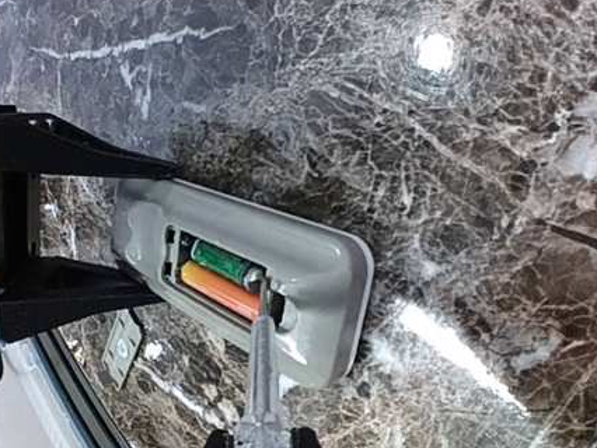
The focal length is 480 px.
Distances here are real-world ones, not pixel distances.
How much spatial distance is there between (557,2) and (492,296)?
0.254 feet

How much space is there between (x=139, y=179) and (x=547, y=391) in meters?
0.17

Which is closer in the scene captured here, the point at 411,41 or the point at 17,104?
the point at 411,41

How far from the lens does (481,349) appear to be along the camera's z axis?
0.397 feet

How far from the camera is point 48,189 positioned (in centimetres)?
32.3

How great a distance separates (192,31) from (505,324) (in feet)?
0.56

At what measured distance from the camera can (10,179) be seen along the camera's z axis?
0.19 m

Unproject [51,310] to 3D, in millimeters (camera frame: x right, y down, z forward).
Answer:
(-102, 37, 179)

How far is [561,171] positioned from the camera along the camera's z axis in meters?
0.10

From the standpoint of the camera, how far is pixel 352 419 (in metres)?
0.15

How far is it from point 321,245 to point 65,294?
11.6 cm

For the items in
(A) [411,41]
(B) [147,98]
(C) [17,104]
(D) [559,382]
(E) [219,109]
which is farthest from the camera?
(C) [17,104]

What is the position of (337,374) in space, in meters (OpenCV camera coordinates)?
(0.012, 0.045, 0.140)

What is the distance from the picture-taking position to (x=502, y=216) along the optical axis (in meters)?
0.12

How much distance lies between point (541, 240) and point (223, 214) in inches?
3.95

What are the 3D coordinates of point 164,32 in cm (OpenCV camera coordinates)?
(-6.3, -9.1, 21.1)

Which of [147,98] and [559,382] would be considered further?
[147,98]

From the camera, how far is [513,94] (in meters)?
0.11

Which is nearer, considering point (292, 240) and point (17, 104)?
point (292, 240)

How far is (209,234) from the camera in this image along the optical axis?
162 mm

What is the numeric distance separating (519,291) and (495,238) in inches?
0.59

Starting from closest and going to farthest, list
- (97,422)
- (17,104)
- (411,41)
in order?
(411,41), (97,422), (17,104)

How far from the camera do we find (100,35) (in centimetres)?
25.8
